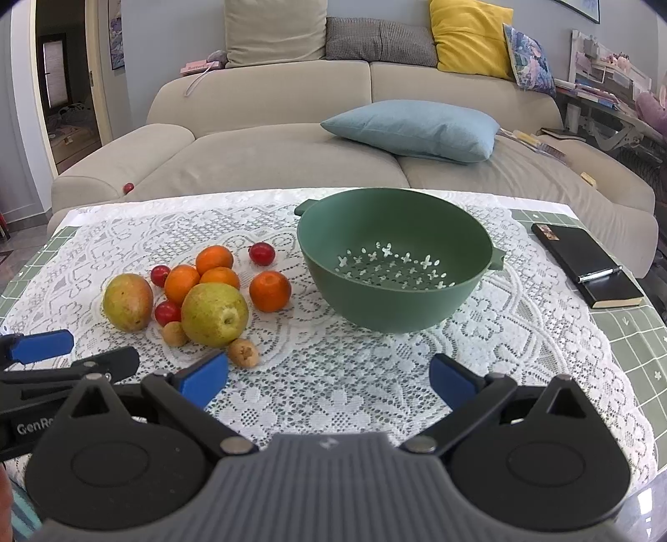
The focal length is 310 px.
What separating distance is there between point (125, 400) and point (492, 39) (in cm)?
164.6

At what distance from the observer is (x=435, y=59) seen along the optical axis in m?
1.049

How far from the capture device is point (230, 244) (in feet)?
1.440

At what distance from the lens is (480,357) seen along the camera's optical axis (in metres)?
0.276

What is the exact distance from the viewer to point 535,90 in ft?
3.362

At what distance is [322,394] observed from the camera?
25.6 cm

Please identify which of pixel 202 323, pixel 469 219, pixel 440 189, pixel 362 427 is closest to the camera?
pixel 362 427

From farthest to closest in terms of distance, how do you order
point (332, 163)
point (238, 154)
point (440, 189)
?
point (238, 154) > point (332, 163) > point (440, 189)

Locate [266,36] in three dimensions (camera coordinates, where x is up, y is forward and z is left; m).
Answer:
(1.040, 1.008, 0.268)

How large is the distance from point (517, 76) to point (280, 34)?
1071 mm

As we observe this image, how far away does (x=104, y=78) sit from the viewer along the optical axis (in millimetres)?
1832

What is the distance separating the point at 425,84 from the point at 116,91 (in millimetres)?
2618

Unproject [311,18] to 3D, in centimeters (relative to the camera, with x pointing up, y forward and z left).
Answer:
(112.6, 98.4, 7.8)

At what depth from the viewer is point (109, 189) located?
2.229 feet

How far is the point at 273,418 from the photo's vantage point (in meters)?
0.236

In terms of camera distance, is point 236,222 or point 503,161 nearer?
point 236,222

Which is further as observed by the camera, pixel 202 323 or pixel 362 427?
pixel 202 323

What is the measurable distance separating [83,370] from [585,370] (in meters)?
0.406

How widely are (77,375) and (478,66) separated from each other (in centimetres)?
155.5

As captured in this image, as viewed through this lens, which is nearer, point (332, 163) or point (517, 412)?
point (517, 412)

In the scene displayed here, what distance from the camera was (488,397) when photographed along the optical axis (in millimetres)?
73

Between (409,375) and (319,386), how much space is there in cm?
8.0

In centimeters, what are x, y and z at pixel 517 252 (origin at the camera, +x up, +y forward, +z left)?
(4.3, 41.5, -28.7)
